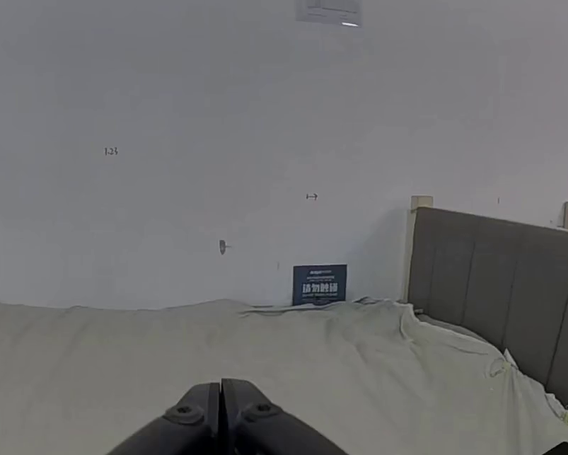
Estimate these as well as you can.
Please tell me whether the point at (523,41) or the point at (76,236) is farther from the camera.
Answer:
the point at (523,41)
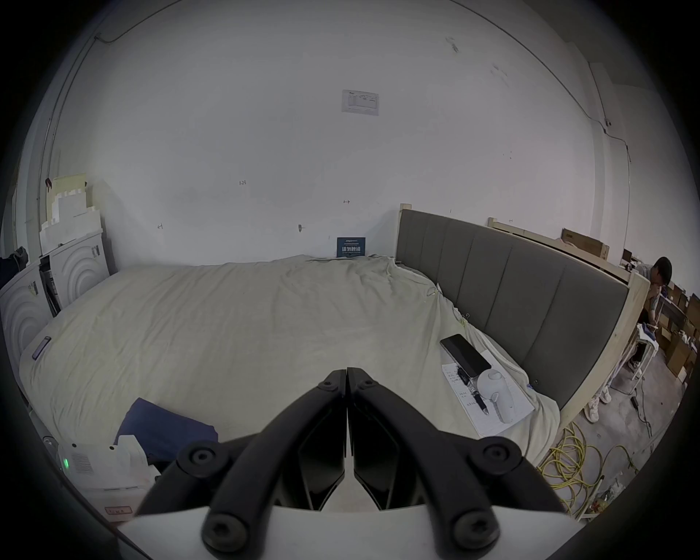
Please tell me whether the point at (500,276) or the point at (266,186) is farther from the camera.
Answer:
the point at (266,186)
